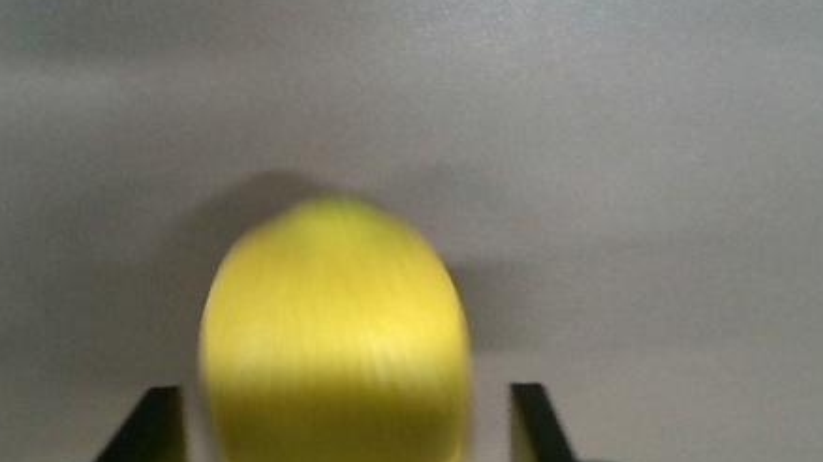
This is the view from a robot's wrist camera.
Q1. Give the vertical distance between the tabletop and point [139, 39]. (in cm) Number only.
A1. 0.0

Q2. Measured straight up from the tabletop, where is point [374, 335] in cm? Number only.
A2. 3.8

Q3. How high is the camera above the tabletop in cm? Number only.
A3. 17.9

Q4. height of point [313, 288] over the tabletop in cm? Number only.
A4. 3.2

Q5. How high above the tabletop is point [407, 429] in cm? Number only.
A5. 4.2

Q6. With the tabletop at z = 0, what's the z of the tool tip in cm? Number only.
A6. 3.7

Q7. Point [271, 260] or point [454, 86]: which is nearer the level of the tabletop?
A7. point [454, 86]

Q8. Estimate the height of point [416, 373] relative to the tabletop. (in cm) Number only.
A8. 3.9

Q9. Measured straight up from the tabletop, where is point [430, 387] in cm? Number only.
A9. 3.9

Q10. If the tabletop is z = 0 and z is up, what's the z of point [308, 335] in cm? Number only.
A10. 3.8

